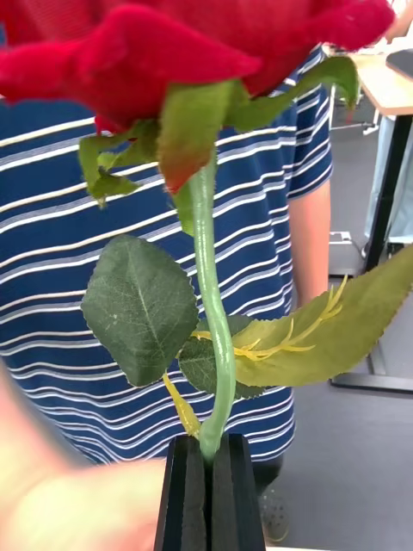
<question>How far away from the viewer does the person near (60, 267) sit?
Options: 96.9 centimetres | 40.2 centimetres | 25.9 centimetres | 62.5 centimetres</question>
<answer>25.9 centimetres</answer>
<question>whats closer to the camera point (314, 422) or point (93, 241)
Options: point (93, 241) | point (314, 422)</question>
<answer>point (93, 241)</answer>
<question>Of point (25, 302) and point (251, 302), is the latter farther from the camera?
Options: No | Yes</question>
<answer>Yes</answer>
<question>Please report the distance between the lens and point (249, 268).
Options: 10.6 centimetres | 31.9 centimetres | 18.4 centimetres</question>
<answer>31.9 centimetres</answer>
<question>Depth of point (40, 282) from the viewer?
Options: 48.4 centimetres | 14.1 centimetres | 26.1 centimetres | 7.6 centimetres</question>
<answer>26.1 centimetres</answer>
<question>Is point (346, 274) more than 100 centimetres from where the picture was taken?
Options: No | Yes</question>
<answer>Yes</answer>
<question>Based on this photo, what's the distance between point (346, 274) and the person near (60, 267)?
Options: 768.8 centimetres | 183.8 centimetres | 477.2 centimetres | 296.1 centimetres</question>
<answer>183.8 centimetres</answer>
